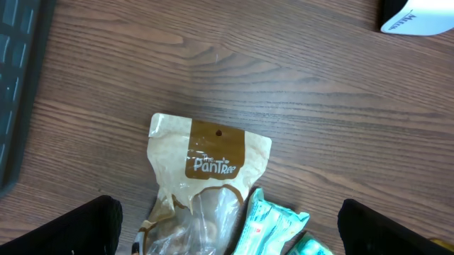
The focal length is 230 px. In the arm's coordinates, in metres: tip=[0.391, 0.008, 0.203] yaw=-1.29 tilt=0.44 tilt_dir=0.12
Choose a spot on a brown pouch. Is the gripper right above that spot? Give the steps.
Brown pouch: at (209, 159)
Where the gripper would land: (215, 156)
Offset right in the picture ≈ -0.007 m
Offset up in the picture ≈ -0.003 m
Picture right, in the arm's axes = (cos(yaw), sin(yaw)) = (cos(-1.29), sin(-1.29)) = (0.277, -0.961)
Picture up, in the arm's axes = (-sin(yaw), cos(yaw)) = (0.961, 0.277)
Move = offset right × picture right + offset up × picture up = -0.007 × (0.277, -0.961) + (-0.003) × (0.961, 0.277) = (-0.005, 0.006) m
Target = tip + move = (0.391, 0.008) + (-0.005, 0.006) = (0.386, 0.014) m
Distance to move = √((-0.005)² + 0.006²) = 0.008 m
Lined up (within 0.02 m)? 0.008 < 0.02, so yes
